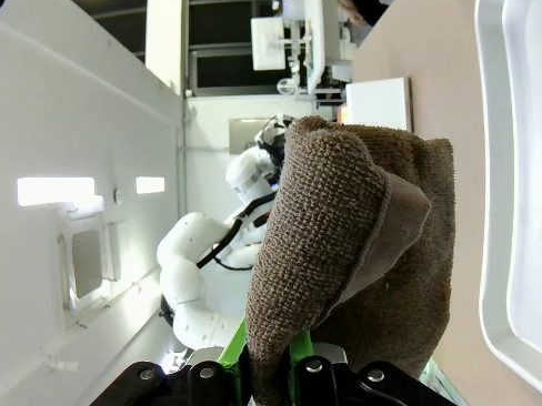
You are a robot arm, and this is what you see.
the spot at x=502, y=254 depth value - 35 cm
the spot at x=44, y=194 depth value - 254 cm
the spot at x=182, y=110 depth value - 569 cm
